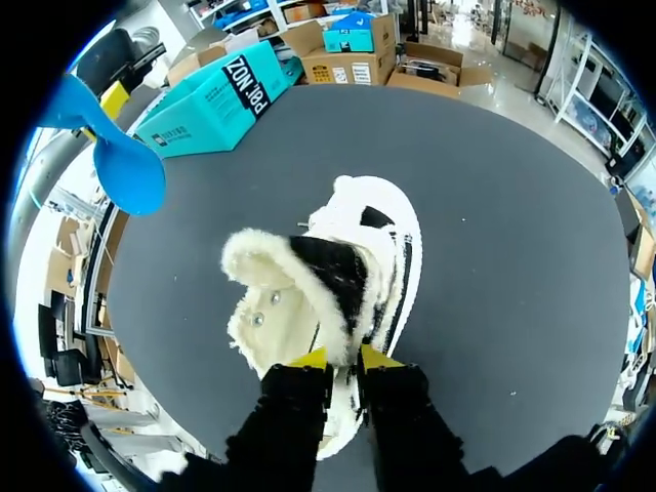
- What is the distance between the camera and the point at (174, 237), in cm? No need to be exact. Number only.
= 29
- What is the distance between the camera and the point at (199, 255), in cm? No need to be exact. Number only.
= 26
- What is the distance between the camera and the point at (312, 89), in cm? No need to be exact. Number only.
= 35
- What is the distance between the camera and the point at (431, 235), in cm? No need to be exact. Number only.
= 21
